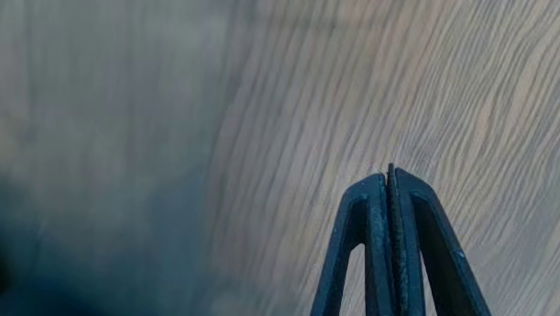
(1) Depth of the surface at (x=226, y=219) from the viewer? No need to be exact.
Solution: 0.46 m
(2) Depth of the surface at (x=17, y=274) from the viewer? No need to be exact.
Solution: 0.54 m
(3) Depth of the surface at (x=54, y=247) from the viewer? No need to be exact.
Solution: 0.51 m
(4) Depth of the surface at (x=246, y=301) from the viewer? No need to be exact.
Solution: 0.51 m
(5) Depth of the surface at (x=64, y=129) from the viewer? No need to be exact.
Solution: 0.45 m
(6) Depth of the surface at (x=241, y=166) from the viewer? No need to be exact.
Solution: 0.43 m
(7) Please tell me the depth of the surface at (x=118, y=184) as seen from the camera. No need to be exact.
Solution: 0.46 m
